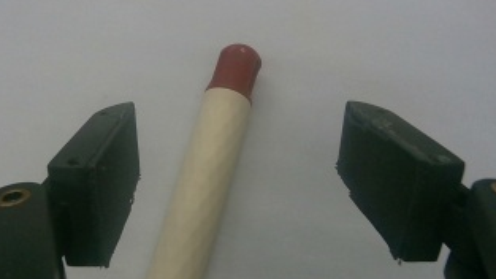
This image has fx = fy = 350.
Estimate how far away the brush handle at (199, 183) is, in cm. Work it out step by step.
Physical size: about 2.2 cm
Endpoints: (180, 178), (227, 192)
Apparent size = sqrt((227 - 180)^2 + (192 - 178)^2) = 49 px
Distance from the camera = focal length * physical size / apparent size = 350 * 2.2 / 49 = 15.7 cm
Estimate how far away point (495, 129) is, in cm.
16.6
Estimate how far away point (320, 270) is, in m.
0.14
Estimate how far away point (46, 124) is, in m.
0.18
